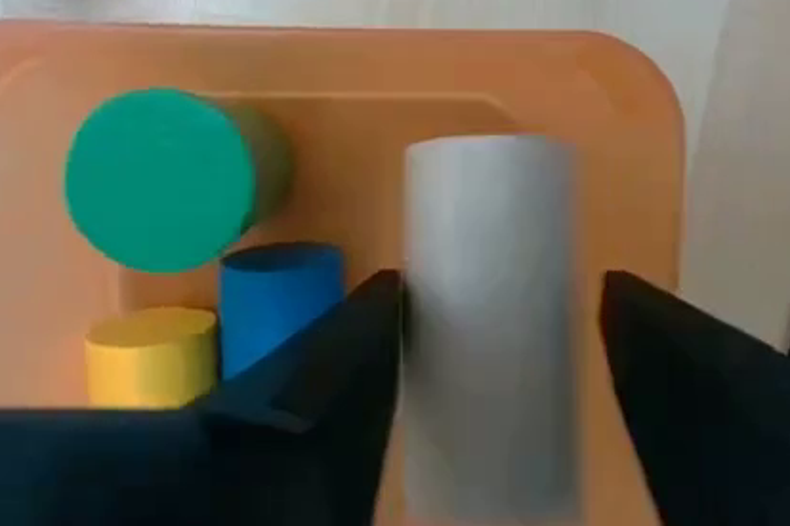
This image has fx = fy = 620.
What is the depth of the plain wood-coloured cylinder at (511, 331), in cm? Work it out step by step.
Physical size ≈ 2.6 cm
Endpoints: (409, 333), (571, 330)
Apparent size = √((571 - 409)² + (333 - 330)²) = 162 px
Depth = focal length · physical size / apparent size = 620 · 2.6 / 162 = 10.0 cm
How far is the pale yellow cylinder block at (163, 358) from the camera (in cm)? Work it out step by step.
Physical size ≈ 2.6 cm
Endpoints: (86, 358), (214, 358)
Apparent size = 214 - 86 = 128 px
Depth = focal length · physical size / apparent size = 620 · 2.6 / 128 = 12.6 cm
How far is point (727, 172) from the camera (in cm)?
18.3
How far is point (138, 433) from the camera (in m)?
0.04
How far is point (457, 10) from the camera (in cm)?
16.5
